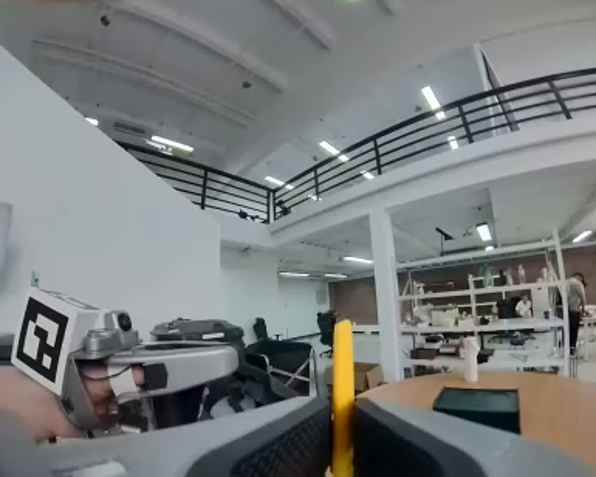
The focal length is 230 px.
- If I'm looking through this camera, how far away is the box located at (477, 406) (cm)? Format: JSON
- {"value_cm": 41.0}
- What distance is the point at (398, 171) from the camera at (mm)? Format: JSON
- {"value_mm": 2777}
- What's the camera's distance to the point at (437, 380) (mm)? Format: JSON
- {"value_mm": 808}
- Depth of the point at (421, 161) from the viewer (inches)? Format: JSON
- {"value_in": 100.7}
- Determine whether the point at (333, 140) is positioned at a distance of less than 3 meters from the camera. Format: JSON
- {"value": false}
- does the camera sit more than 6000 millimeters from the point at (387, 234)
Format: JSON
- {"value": false}
